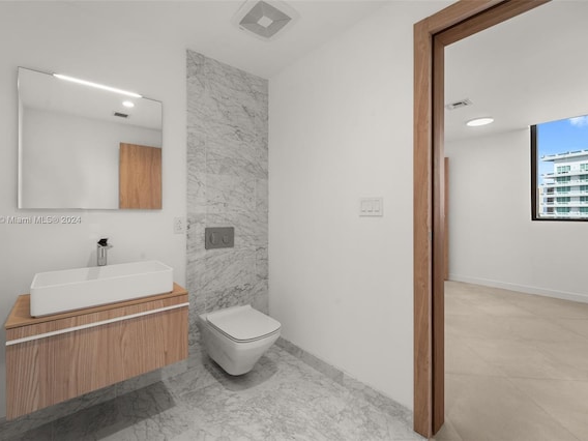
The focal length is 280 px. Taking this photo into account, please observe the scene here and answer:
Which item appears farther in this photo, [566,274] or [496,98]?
[566,274]

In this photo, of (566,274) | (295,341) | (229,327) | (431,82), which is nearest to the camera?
(431,82)

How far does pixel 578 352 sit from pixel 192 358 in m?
3.18

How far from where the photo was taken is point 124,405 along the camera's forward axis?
5.38ft

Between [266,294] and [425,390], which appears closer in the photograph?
[425,390]

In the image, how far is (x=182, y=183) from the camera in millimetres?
2043

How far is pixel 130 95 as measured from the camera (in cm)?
181

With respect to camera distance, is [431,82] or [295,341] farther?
[295,341]

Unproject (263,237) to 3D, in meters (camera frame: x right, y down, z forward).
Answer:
(-0.29, 0.16, 2.55)

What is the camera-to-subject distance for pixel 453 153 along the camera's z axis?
194 inches

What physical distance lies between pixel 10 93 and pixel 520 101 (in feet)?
14.6

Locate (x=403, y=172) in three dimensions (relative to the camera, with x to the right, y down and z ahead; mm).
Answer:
(610, -270, 1595)

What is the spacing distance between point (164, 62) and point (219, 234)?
1331 millimetres

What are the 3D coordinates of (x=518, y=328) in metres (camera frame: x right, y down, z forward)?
(2.26, 1.10, 2.94)

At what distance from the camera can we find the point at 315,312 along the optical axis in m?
2.16

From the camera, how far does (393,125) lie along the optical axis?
5.36ft

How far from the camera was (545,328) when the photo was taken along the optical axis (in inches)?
116

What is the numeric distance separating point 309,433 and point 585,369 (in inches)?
86.8

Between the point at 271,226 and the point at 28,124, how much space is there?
1.77 m

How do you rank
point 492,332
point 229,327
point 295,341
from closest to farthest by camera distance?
point 229,327 → point 295,341 → point 492,332

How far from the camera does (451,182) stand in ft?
16.2

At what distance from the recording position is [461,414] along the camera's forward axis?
165 centimetres

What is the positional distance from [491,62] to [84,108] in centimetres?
307
